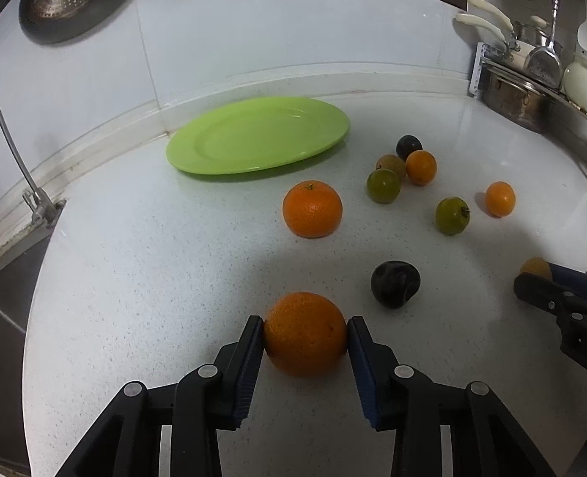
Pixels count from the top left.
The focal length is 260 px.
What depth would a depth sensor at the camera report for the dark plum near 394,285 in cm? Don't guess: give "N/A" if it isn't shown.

about 12.6 cm

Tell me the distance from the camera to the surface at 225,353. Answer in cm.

about 8.6 cm

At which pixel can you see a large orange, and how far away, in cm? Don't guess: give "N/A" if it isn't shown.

304,329, 9.6 cm

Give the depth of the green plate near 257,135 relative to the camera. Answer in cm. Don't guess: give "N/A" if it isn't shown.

about 29.6 cm

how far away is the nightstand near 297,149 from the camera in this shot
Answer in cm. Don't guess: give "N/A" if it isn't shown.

N/A

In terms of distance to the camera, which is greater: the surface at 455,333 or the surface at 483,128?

the surface at 483,128

